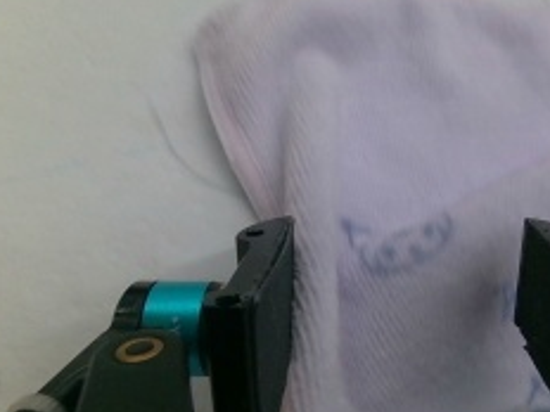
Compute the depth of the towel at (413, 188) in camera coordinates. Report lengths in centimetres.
~11.9 cm.
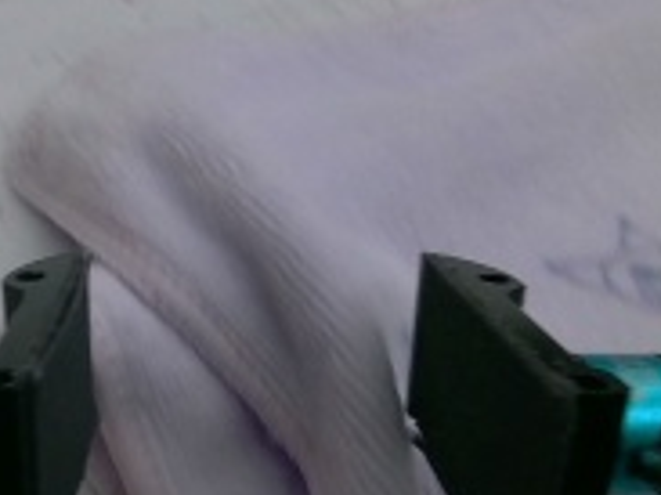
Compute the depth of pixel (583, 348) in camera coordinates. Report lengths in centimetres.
~16.1 cm.
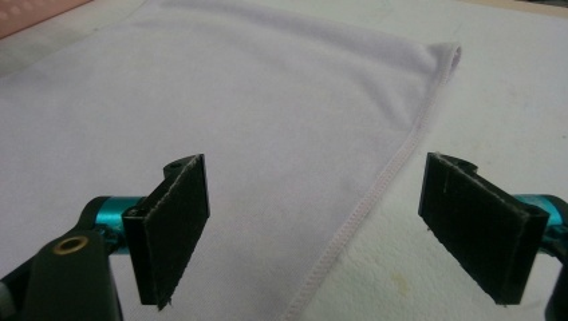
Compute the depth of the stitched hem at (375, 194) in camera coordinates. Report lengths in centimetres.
~16.7 cm.
